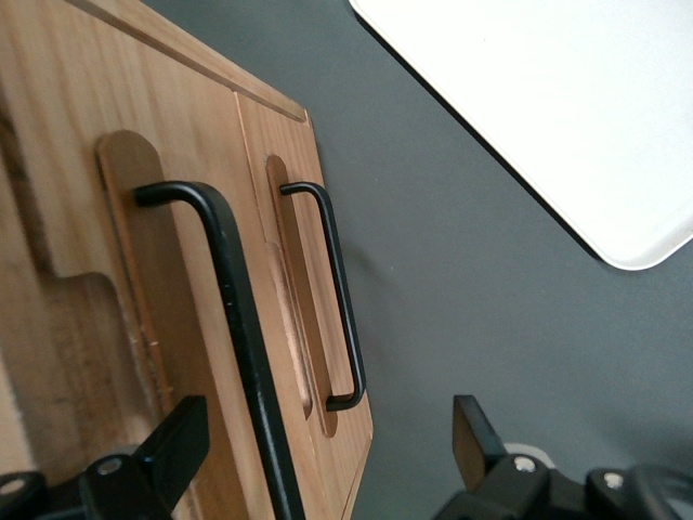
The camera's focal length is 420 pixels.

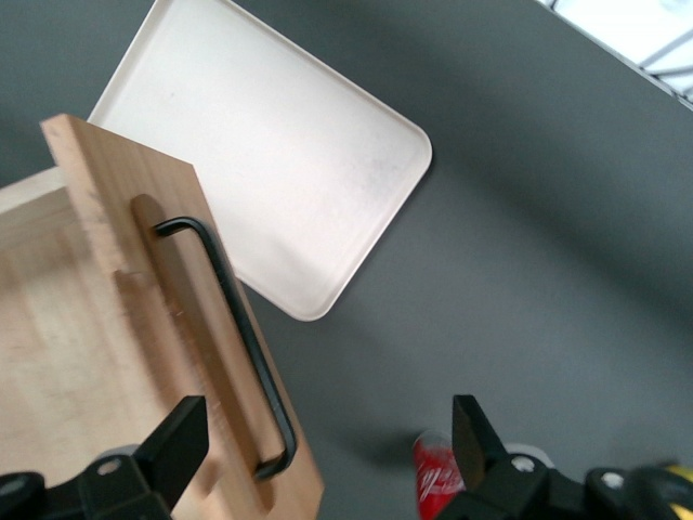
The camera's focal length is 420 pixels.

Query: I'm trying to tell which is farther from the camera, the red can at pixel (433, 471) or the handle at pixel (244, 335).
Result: The red can.
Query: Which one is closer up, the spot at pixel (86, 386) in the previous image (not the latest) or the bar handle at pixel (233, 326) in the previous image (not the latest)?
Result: The spot at pixel (86, 386) in the previous image (not the latest).
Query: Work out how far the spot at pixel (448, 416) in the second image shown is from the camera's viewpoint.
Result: 51.5 cm.
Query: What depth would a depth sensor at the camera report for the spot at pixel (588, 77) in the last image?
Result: 46.3 cm.
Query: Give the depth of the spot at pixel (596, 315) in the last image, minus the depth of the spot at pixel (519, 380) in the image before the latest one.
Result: 7.4 cm.
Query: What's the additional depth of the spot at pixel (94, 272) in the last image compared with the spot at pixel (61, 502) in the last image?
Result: 14.2 cm.
